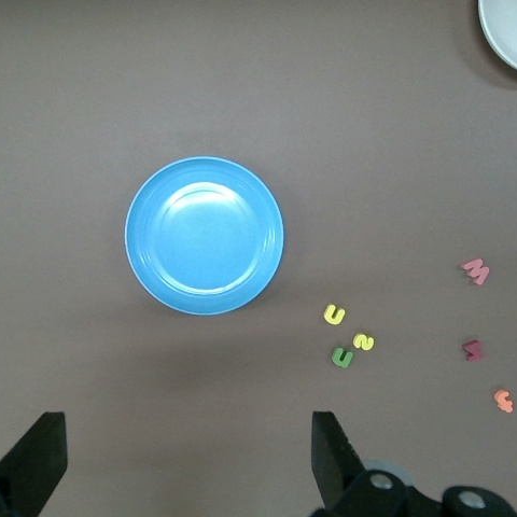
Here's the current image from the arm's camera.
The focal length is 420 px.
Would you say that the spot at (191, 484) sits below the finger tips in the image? Yes.
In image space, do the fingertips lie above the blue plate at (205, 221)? No.
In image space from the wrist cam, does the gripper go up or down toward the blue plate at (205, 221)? Up.
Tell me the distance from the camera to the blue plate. 53.8 centimeters.
